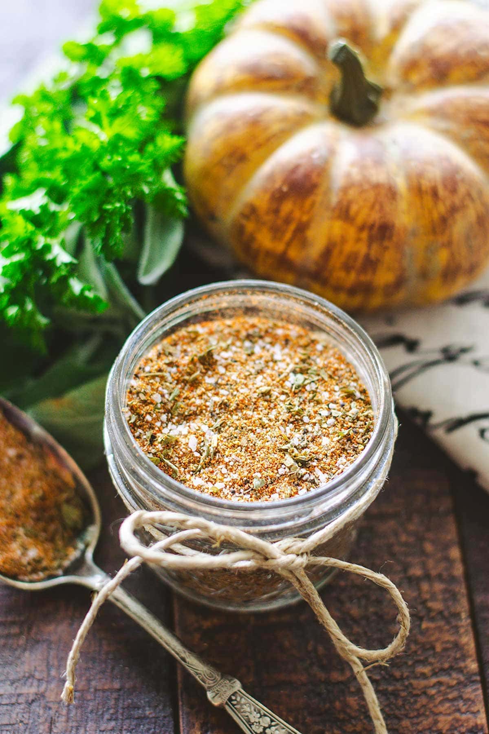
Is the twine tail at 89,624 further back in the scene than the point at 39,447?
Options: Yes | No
No
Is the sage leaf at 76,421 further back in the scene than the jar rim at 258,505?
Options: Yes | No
Yes
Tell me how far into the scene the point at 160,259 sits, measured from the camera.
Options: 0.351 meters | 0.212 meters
0.351 meters
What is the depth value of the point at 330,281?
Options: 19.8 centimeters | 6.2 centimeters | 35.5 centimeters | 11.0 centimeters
35.5 centimeters
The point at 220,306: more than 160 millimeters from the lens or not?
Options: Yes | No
Yes
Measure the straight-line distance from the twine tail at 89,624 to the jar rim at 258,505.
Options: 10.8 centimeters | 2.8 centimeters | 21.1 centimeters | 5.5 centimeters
5.5 centimeters
